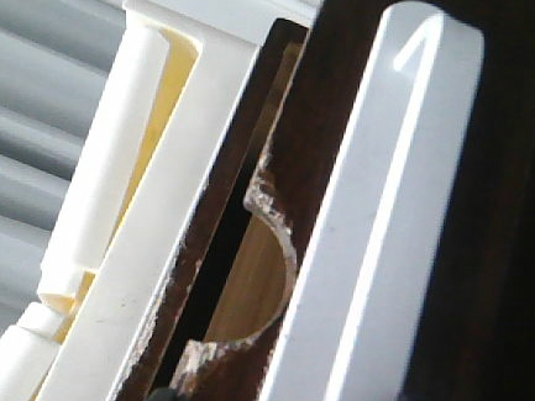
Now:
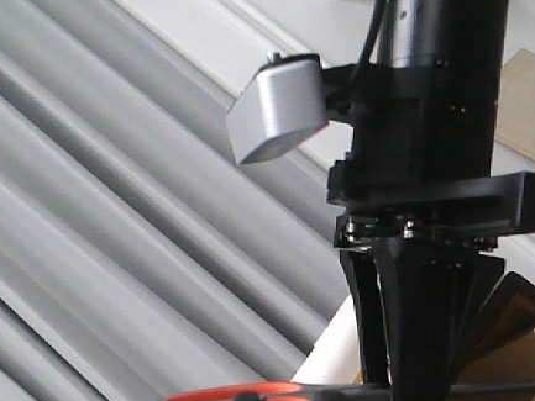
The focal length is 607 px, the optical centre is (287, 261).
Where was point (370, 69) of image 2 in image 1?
moved
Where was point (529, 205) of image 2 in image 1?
moved
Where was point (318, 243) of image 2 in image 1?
hidden
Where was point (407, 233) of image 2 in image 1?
out of view
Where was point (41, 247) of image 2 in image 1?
out of view
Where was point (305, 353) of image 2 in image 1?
hidden
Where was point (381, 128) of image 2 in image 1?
moved
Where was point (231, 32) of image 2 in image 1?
out of view
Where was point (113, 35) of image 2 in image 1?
out of view
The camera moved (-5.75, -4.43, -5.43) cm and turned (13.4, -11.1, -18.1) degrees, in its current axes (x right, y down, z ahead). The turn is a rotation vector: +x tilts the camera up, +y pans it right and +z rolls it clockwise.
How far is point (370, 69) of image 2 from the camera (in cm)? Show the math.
Same point in image 1: it moved, so can't triangulate
Estimated depth: about 25.2 cm
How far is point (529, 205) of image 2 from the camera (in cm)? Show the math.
Same point in image 1: it moved, so can't triangulate
Estimated depth: about 20.9 cm
